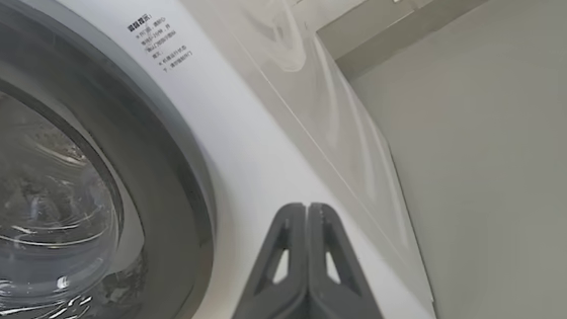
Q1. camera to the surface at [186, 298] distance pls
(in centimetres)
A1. 50.9 centimetres.

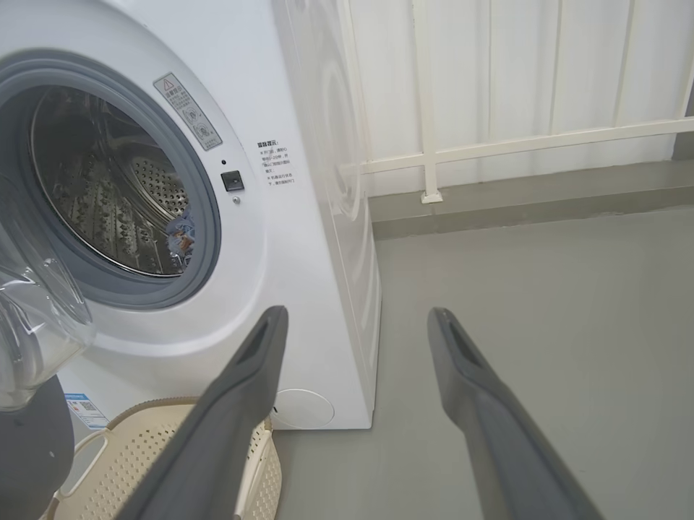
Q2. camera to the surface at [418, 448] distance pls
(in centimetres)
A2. 55.9 centimetres.

